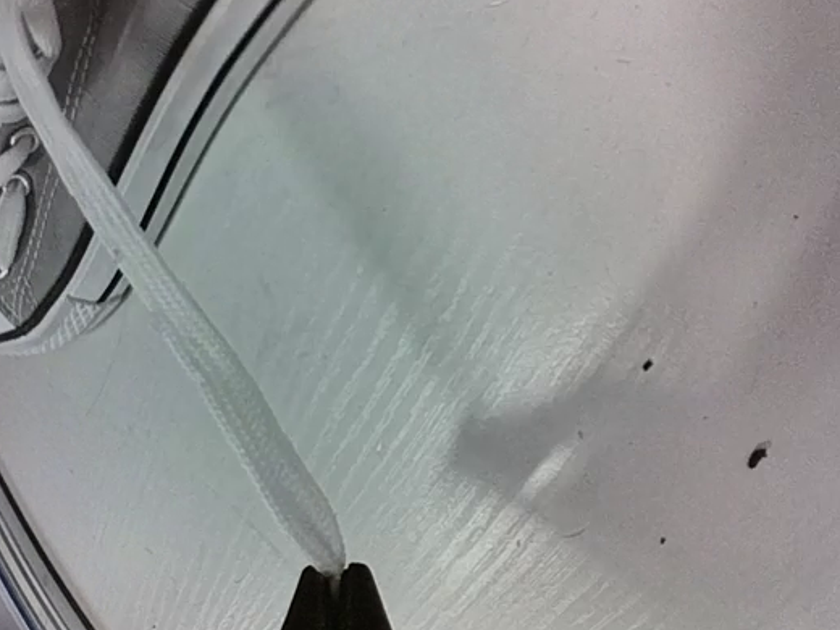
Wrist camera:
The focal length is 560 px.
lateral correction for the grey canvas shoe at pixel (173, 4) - Left.
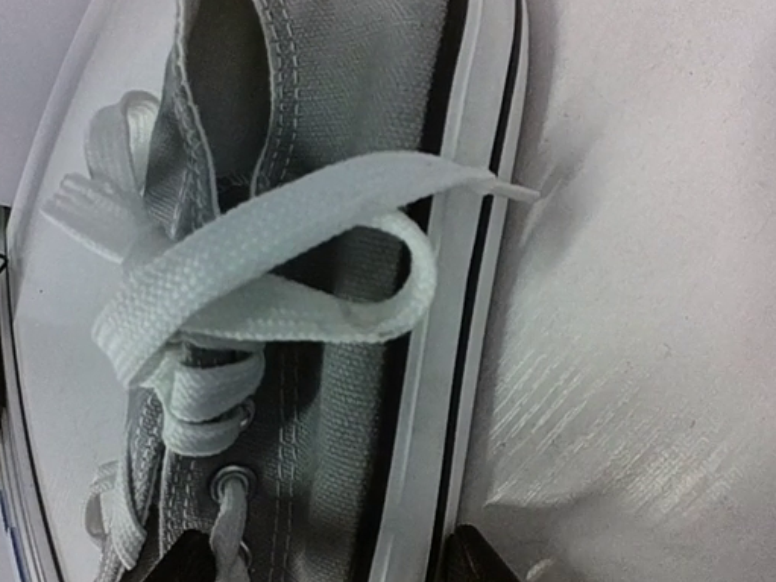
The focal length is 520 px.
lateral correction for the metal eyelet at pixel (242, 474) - Left.
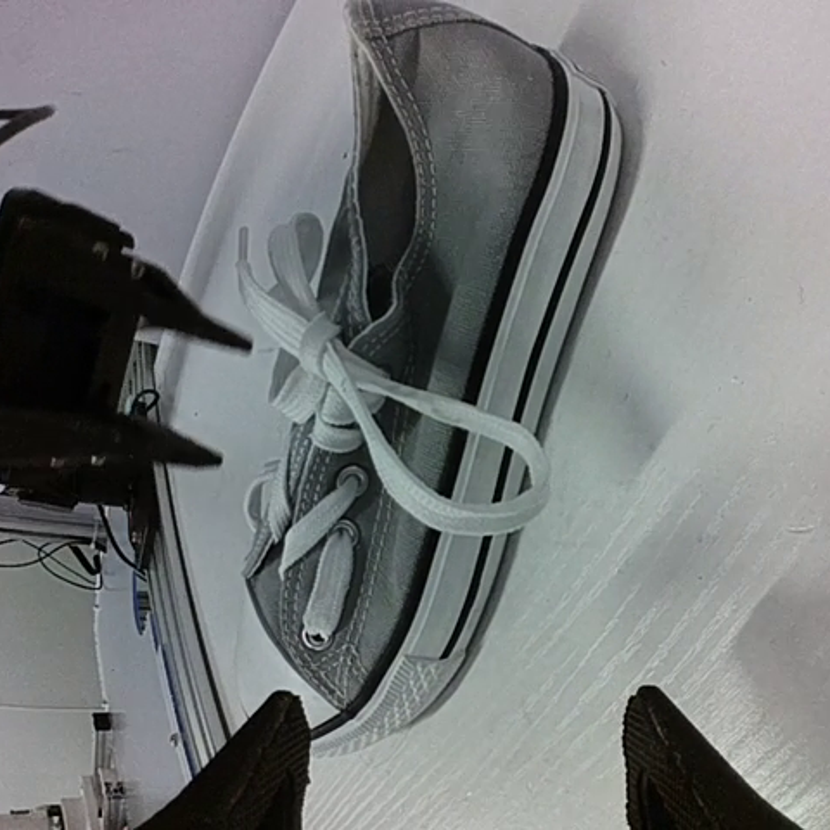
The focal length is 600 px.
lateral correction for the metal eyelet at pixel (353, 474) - Left.
